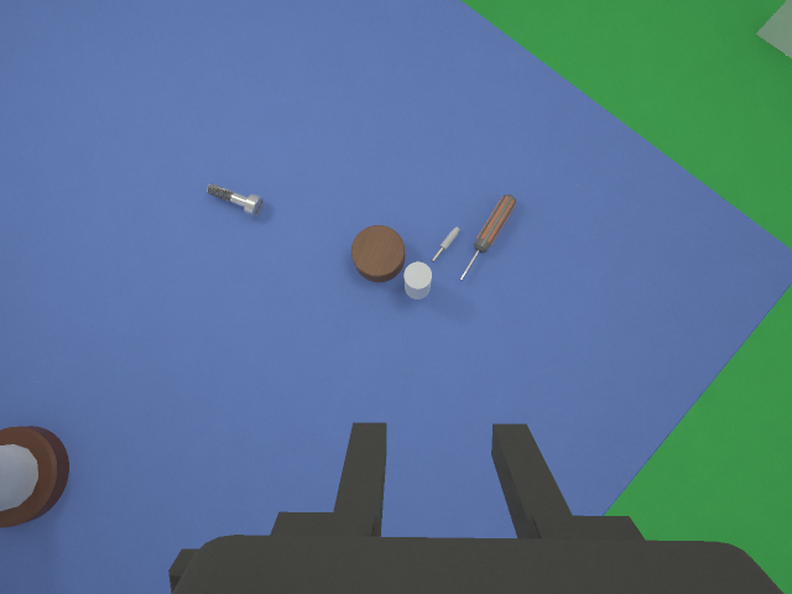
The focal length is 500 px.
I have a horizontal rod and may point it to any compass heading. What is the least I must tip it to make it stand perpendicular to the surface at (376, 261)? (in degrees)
90°

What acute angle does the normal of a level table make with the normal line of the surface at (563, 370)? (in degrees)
0°

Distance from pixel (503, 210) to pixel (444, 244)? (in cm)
7 cm

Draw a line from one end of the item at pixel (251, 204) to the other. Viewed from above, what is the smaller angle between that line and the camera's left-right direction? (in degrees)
22°

